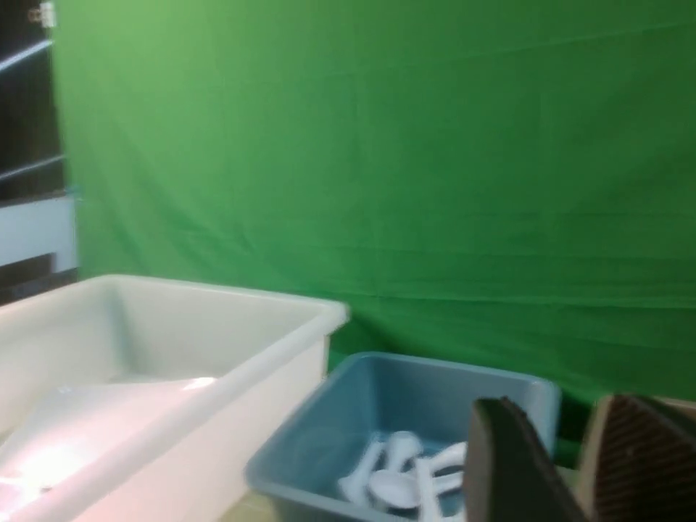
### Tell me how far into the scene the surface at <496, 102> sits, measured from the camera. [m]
About 0.651 metres

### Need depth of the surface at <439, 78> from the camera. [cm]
About 67.1 centimetres

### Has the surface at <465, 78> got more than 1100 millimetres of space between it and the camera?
No

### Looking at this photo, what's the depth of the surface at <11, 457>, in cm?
About 72.7 centimetres

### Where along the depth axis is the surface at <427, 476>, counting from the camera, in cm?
About 65.0 centimetres

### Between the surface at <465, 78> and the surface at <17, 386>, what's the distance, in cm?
About 64.1 centimetres

